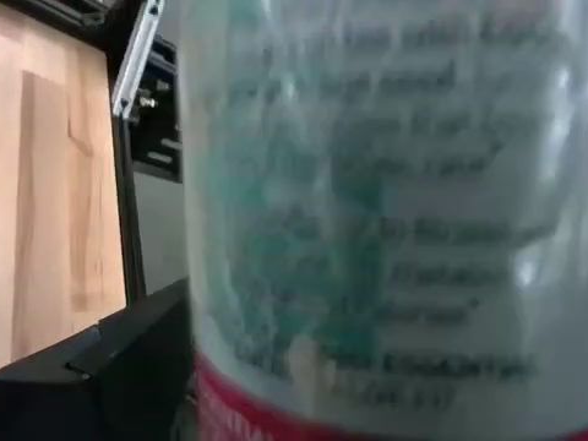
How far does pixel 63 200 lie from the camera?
0.40 m

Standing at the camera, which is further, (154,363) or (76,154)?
(76,154)

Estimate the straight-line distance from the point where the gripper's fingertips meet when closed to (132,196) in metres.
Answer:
0.41

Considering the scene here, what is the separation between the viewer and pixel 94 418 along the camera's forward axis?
0.195ft

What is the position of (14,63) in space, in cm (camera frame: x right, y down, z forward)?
(-30.2, -17.0, 43.2)

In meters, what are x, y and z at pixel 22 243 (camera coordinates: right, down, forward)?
(-0.239, 0.020, 0.351)

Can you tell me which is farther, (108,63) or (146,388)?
(108,63)

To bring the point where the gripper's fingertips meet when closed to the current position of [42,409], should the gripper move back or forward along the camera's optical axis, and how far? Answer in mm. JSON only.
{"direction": "back", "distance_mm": 60}

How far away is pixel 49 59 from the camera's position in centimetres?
47.0

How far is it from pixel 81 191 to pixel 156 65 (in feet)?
0.77

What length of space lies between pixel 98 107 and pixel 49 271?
0.23m

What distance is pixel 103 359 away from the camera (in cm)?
6.2

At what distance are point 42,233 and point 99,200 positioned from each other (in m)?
0.07

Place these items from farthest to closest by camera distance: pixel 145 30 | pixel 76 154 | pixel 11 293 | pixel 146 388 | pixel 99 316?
pixel 145 30
pixel 76 154
pixel 99 316
pixel 11 293
pixel 146 388

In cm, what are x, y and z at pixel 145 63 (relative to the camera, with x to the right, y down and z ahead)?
(-18.9, -20.0, 50.7)

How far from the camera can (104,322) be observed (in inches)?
3.00

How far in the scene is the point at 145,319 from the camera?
7.7 centimetres

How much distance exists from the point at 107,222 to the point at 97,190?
39mm

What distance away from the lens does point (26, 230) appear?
35.9 centimetres

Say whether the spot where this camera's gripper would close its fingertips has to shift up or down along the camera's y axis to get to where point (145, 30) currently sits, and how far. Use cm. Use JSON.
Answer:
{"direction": "up", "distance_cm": 25.7}

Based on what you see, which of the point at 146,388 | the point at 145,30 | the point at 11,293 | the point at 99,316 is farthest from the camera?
the point at 145,30

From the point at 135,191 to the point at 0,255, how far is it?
16.6 cm

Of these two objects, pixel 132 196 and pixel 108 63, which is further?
pixel 108 63

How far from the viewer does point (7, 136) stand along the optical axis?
38.7cm

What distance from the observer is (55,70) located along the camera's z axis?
0.47 meters

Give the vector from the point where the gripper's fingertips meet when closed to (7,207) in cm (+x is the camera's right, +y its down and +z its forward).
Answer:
(-26.7, -3.1, 24.7)
